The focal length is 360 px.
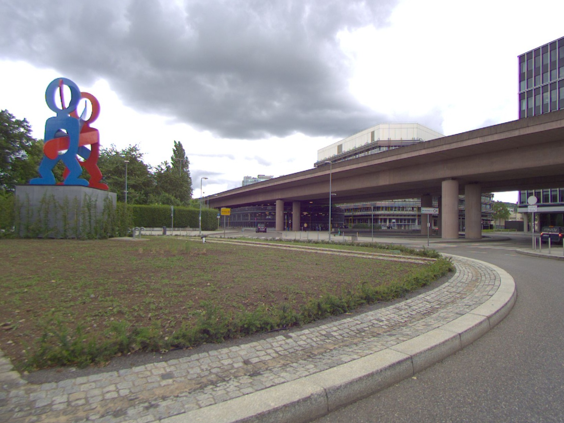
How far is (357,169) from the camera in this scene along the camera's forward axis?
201 ft

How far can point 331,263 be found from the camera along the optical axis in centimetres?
977

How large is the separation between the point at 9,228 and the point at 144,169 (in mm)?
48192

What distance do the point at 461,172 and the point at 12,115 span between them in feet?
191

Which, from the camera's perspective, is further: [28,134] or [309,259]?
[28,134]

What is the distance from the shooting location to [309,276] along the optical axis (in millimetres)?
7857

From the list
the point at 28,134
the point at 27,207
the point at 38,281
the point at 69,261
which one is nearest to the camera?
the point at 38,281

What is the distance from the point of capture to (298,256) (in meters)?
11.3

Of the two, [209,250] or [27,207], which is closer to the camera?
[209,250]

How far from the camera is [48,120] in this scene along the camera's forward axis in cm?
1674

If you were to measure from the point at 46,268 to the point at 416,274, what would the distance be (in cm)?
801

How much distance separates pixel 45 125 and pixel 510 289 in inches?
755

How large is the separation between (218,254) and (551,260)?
14590 mm

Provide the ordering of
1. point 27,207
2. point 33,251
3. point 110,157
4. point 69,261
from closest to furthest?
point 69,261 → point 33,251 → point 27,207 → point 110,157

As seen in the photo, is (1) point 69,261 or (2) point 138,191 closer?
(1) point 69,261

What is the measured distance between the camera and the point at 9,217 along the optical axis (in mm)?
15633

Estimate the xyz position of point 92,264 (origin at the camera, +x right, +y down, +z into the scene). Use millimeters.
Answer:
(-4525, 1209, 8477)

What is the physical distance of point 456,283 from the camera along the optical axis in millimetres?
7815

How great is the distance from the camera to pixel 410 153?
4776cm

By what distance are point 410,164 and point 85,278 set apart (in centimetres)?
5091

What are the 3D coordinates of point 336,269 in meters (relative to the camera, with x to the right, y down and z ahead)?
(1.36, 1.39, 8.91)

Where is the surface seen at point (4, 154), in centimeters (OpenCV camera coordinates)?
(-3243, -643, 4139)

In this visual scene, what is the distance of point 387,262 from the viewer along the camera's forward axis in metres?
11.0
